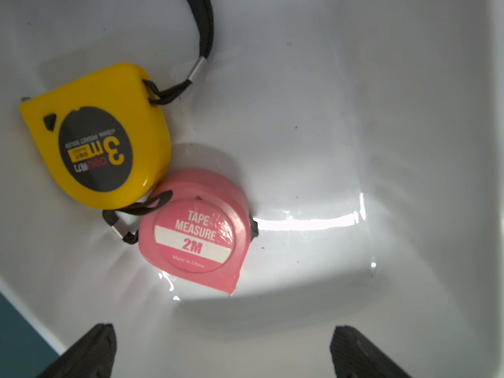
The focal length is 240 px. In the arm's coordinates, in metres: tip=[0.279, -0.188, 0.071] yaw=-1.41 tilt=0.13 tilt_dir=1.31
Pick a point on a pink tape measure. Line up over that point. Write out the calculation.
Pink tape measure: pixel (194, 234)
Going straight down, the gripper lands at: (233, 271)
Error right in the picture ≈ -0.021 m
Error up in the picture ≈ 0.021 m
Picture right, in the arm's axes = (cos(yaw), sin(yaw)) = (cos(-1.41), sin(-1.41)) = (0.160, -0.987)
Picture up, in the arm's axes = (-sin(yaw), cos(yaw)) = (0.987, 0.160)
Move = error right · picture right + error up · picture up = -0.021 · (0.160, -0.987) + 0.021 · (0.987, 0.160) = (0.017, 0.024) m
Target = tip + move = (0.279, -0.188) + (0.017, 0.024) = (0.296, -0.164) m
Distance to move = √(0.017² + 0.024²) = 0.029 m
Already lined up (within 0.02 m)? 0.029 ≥ 0.02, so no
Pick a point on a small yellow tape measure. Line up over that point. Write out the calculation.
Small yellow tape measure: pixel (98, 143)
Going straight down, the gripper lands at: (233, 271)
Error right in the picture ≈ -0.059 m
Error up in the picture ≈ 0.064 m
Picture right, in the arm's axes = (cos(yaw), sin(yaw)) = (cos(-1.41), sin(-1.41)) = (0.160, -0.987)
Picture up, in the arm's axes = (-sin(yaw), cos(yaw)) = (0.987, 0.160)
Move = error right · picture right + error up · picture up = -0.059 · (0.160, -0.987) + 0.064 · (0.987, 0.160) = (0.054, 0.068) m
Target = tip + move = (0.279, -0.188) + (0.054, 0.068) = (0.333, -0.120) m
Distance to move = √(0.054² + 0.068²) = 0.087 m
Already lined up (within 0.02 m)? 0.087 ≥ 0.02, so no
